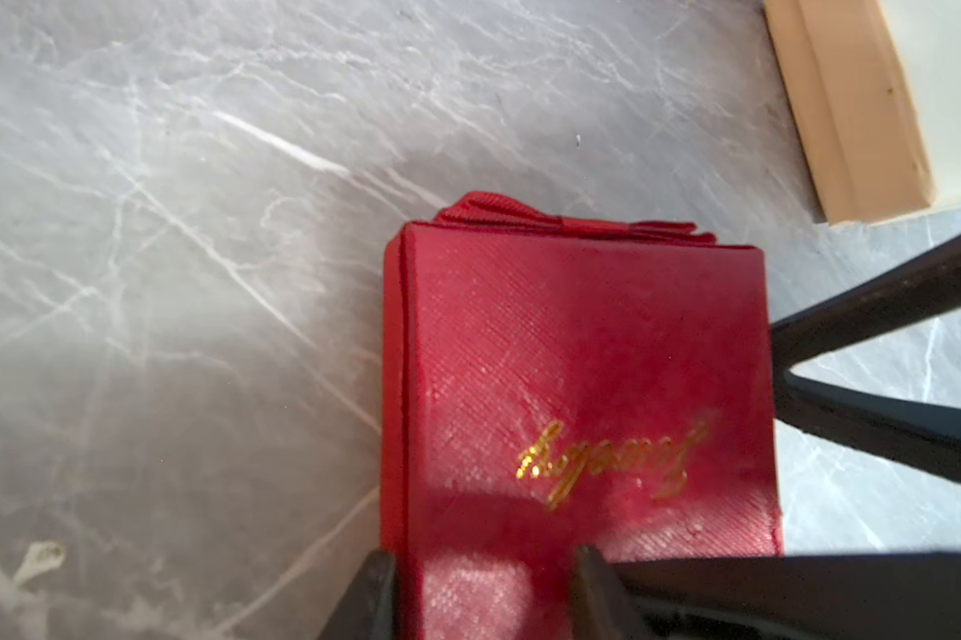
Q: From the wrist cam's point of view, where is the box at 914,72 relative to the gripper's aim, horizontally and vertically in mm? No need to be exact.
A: 130 millimeters to the right, 68 millimeters up
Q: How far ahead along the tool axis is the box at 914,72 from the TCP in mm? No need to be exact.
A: 107 millimeters
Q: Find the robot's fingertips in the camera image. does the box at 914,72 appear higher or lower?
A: higher
